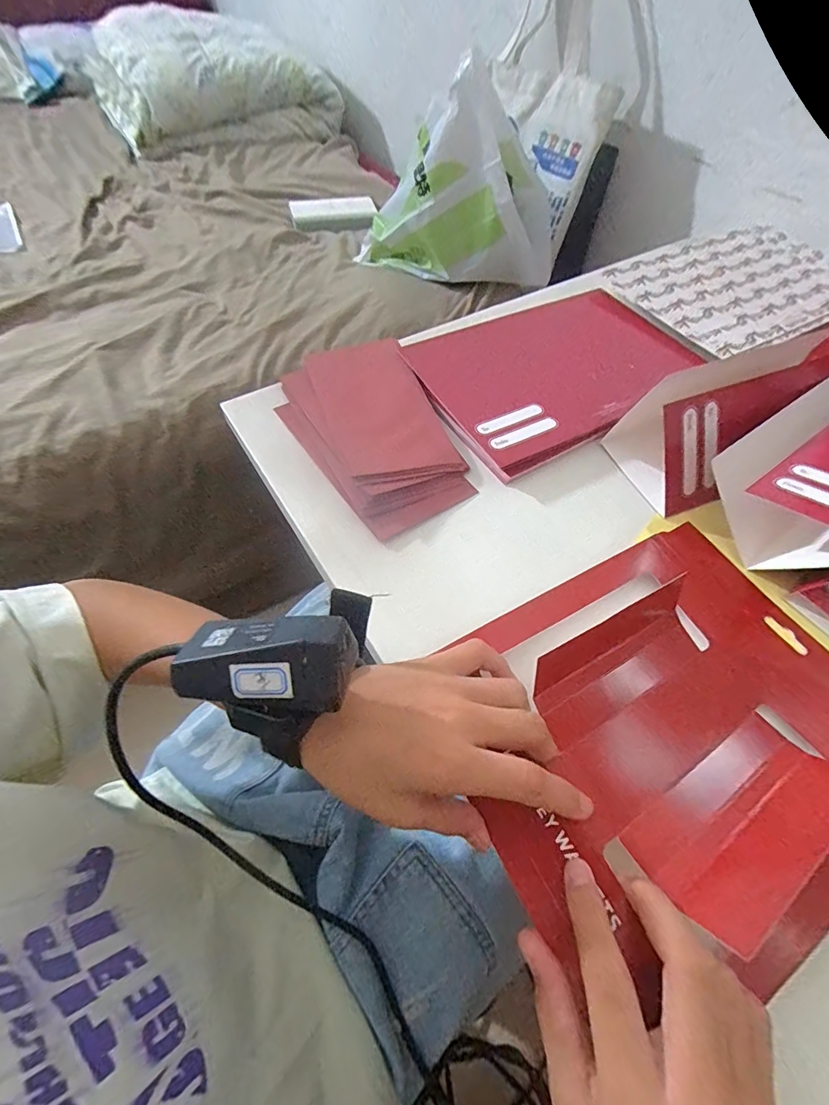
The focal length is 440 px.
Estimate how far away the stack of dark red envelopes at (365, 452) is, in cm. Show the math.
Endpoints: (321, 353), (420, 525)
True size ≈ 16.9 cm
Size in pixels = √((420 - 321)² + (525 - 353)²) = 198 px
Distance = focal length · true size / size in pixels = 440 · 16.9 / 198 = 37.6 cm
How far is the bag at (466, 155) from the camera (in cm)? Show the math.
Endpoints: (470, 50), (469, 283)
True size ≈ 35.5 cm
Size in pixels = √((470 - 469)² + (283 - 50)²) = 233 px
Distance = focal length · true size / size in pixels = 440 · 35.5 / 233 = 67.0 cm
